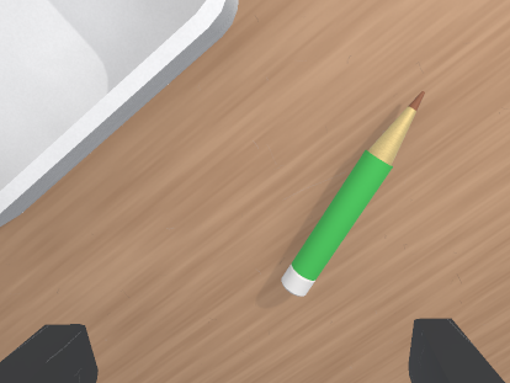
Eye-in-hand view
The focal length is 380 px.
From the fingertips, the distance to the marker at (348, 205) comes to 85 mm.
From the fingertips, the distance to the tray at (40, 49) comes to 128 mm.
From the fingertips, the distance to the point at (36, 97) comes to 125 mm.
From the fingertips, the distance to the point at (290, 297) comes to 103 mm.
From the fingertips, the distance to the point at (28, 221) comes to 131 mm.
